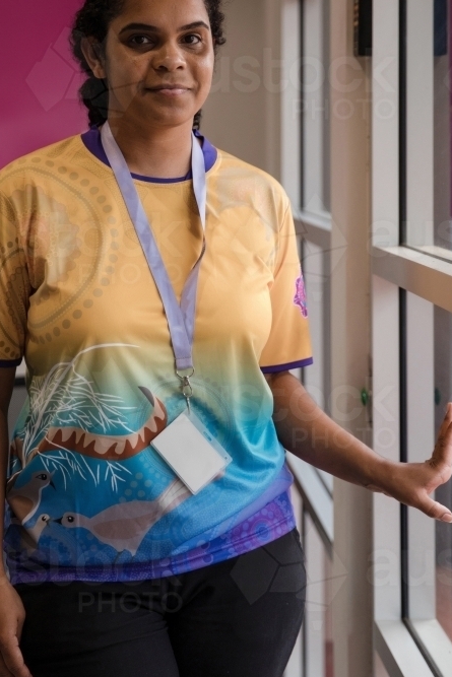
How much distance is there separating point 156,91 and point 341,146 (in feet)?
1.90

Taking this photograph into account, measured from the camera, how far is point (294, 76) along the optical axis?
2.84 m

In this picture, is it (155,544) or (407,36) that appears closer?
(155,544)

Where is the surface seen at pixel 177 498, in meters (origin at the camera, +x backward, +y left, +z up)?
(-1.28, 0.06, -0.21)

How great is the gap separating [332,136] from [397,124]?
21 centimetres

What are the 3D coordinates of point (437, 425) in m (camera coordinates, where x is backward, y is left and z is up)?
(-1.65, -0.35, -0.14)

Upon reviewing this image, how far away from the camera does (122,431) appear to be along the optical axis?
1.27 metres

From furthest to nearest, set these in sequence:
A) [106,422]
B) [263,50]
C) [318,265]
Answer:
[263,50]
[318,265]
[106,422]

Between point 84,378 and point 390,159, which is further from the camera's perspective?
point 390,159

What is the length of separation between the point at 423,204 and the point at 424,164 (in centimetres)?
7

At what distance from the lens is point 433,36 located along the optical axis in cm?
157

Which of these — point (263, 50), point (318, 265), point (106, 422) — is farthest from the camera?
point (263, 50)

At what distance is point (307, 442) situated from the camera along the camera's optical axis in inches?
56.6

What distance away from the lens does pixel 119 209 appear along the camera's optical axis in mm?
1332

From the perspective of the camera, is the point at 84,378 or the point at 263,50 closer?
the point at 84,378

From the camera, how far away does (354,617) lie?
1852 mm

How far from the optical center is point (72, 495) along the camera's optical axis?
1270 millimetres

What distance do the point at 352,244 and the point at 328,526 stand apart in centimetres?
81

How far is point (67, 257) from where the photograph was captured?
1.29 m

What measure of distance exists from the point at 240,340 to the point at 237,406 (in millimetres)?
90

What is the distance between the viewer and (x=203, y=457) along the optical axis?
1.28m

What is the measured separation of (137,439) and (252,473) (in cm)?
17

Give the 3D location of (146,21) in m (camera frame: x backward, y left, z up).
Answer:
(-1.33, 0.11, 0.43)
